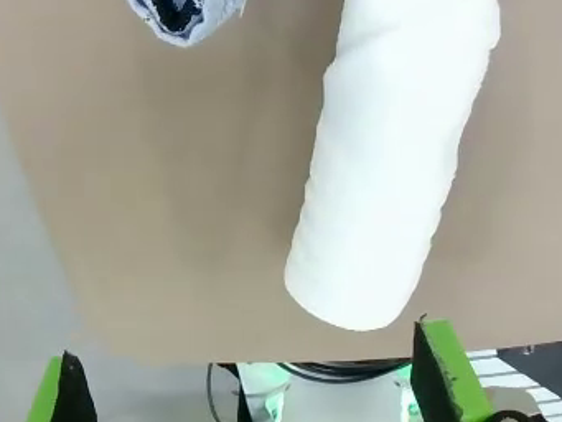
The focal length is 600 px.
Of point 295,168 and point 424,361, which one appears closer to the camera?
point 424,361

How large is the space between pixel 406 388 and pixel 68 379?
1.895 feet

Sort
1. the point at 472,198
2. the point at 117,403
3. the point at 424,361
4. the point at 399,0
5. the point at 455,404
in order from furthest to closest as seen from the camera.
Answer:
the point at 117,403 > the point at 472,198 > the point at 399,0 > the point at 424,361 > the point at 455,404

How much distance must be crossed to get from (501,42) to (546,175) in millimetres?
96

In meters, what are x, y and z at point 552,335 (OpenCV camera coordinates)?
(0.218, 0.099, 0.437)

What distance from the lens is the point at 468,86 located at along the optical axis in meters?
0.283

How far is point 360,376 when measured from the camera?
2.025 feet

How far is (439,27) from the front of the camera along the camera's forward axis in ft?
0.864

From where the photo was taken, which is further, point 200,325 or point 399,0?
point 200,325

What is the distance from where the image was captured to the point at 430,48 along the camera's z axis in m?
0.268

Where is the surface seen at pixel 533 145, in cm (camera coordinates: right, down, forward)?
(16.3, -3.9, 36.1)

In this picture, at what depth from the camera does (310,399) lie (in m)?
0.615

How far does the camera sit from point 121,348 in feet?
1.650

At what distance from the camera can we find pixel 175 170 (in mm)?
404

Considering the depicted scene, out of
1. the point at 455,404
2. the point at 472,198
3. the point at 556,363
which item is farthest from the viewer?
the point at 556,363

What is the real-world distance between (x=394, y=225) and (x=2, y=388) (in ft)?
6.763

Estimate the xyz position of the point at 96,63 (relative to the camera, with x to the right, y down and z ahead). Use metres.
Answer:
(-0.119, -0.097, 0.369)

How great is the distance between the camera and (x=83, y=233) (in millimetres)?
443

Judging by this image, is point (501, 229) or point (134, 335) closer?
point (501, 229)

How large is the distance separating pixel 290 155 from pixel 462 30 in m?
0.153

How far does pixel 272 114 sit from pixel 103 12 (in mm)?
126

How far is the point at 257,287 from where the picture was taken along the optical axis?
1.462ft

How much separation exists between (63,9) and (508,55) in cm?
28.0
